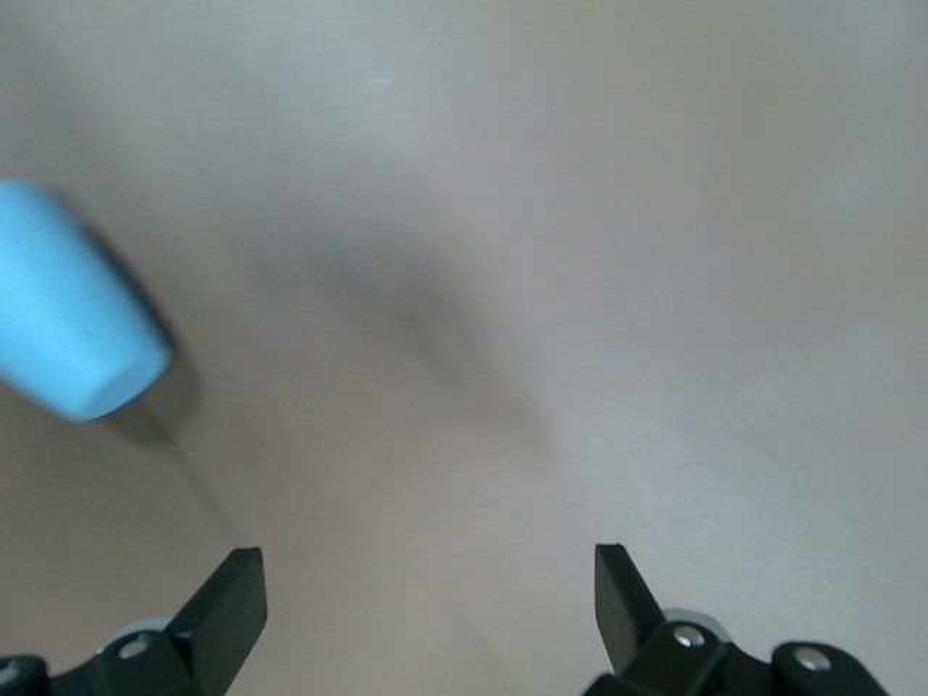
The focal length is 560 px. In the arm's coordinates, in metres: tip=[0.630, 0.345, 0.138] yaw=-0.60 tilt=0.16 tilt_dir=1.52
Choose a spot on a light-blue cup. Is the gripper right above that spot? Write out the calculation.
Light-blue cup: at (84, 347)
Going straight down, the gripper lands at: (466, 465)
Offset right in the image ≈ -0.174 m
Offset up in the image ≈ 0.065 m
Image right, in the arm's axes = (cos(yaw), sin(yaw)) = (cos(-0.60), sin(-0.60)) = (0.825, -0.565)
Image up, in the arm's axes = (-sin(yaw), cos(yaw)) = (0.565, 0.825)
Move = offset right × image right + offset up × image up = -0.174 × (0.825, -0.565) + 0.065 × (0.565, 0.825) = (-0.107, 0.152) m
Goal = tip + move = (0.630, 0.345) + (-0.107, 0.152) = (0.523, 0.497) m
Distance to move = √((-0.107)² + 0.152²) = 0.186 m
Lined up (within 0.02 m)? 0.186 ≥ 0.02, so no
